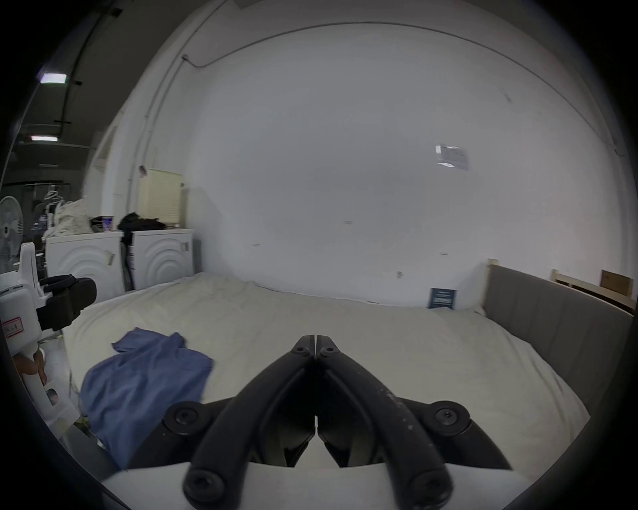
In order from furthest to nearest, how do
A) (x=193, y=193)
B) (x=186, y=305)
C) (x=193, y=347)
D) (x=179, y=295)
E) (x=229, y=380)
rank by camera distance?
(x=193, y=193)
(x=179, y=295)
(x=186, y=305)
(x=193, y=347)
(x=229, y=380)

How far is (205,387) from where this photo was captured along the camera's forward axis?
0.327 m

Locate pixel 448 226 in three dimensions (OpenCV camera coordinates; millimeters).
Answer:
(782, -175, 960)

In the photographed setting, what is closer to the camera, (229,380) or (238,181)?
(229,380)

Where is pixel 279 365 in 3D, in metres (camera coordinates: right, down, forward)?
(-0.018, 0.049, 0.074)

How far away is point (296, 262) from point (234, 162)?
0.952m

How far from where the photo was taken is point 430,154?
3.081 ft

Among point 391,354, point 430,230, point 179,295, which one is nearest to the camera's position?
point 391,354

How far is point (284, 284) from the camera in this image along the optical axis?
1272mm

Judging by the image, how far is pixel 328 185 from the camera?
1.129 m

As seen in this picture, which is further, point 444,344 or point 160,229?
point 160,229

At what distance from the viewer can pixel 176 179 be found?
1.248 meters

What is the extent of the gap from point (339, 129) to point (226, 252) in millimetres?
1233

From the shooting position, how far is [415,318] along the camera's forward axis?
0.825m

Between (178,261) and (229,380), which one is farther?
(178,261)

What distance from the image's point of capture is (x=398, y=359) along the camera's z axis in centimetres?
51.4

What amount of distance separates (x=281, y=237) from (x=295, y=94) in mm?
1141

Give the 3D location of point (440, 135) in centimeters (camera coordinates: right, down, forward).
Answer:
(79.1, -78.5, 89.6)

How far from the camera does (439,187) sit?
950 millimetres

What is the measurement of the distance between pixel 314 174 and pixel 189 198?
1263 mm

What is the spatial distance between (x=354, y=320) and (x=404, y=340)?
24.3 centimetres

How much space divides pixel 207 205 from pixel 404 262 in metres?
1.588

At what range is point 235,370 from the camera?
0.417m
